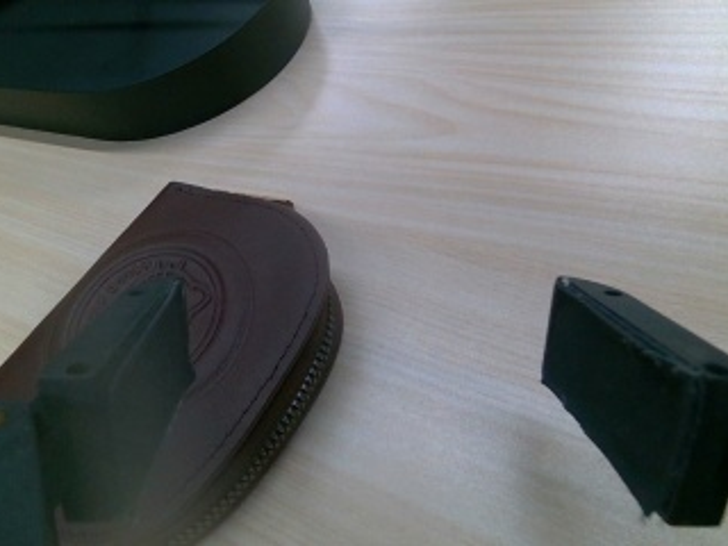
How much distance separates the camera from the spot at pixel 422,219, in cm? Return JSON.
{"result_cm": 17.7}
From where this photo was taken, how far away is the brown leather pouch at 214,283, in cm? Return JSON.
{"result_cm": 14.3}
camera to the spot at pixel 194,60 distance pls
Use cm. Return JSON.
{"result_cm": 20.4}
Is the camera closer to the spot at pixel 394,394 than to the spot at pixel 604,199? Return JSON.
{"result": true}
Find the depth of the spot at pixel 381,221. Use cm. Return JSON.
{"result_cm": 17.9}
